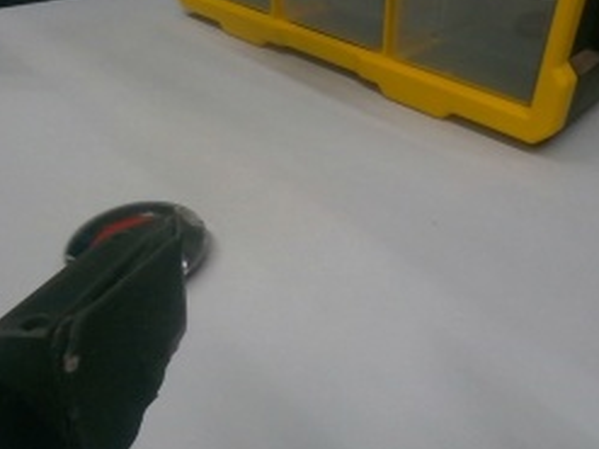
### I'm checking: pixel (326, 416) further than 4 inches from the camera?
Yes.

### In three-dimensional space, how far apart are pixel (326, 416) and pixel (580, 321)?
Around 4.5 inches.

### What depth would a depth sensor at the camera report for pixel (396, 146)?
Around 12.9 inches.

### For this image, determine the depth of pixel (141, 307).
Around 3.1 inches.

